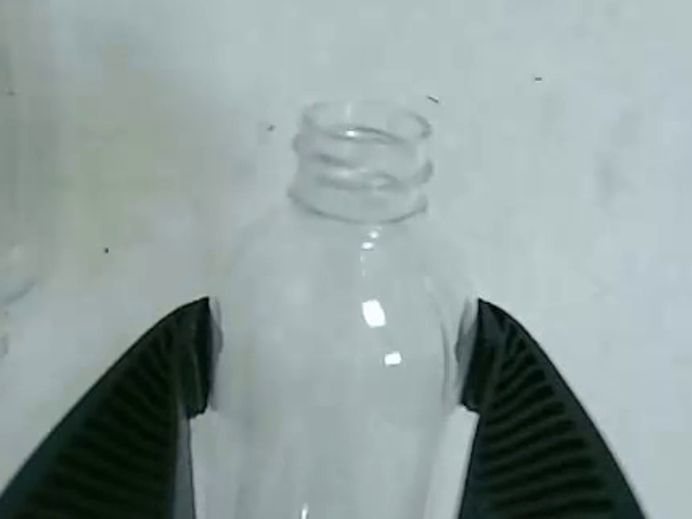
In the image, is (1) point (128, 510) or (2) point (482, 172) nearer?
(1) point (128, 510)

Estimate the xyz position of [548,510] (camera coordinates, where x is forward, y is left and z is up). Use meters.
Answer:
(0.090, -0.025, -0.031)

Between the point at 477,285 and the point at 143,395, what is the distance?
0.378 ft

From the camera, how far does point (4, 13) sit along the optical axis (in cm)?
17.6

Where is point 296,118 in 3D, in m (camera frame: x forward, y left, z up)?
(0.188, 0.013, 0.036)

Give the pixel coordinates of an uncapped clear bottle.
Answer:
(364, 177)

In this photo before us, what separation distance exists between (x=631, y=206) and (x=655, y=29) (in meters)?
0.047

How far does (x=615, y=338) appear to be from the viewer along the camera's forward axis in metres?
0.210

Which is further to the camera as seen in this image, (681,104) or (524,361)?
(681,104)

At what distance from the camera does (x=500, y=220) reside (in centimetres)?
19.9

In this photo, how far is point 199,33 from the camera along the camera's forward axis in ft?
0.594

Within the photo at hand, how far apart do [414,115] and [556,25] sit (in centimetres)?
4.3

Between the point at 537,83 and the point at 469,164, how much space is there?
0.089ft

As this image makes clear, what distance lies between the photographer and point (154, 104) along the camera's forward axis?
0.184 metres

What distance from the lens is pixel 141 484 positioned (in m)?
0.094

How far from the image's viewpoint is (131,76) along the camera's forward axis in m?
0.182

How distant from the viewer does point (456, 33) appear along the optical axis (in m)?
0.187
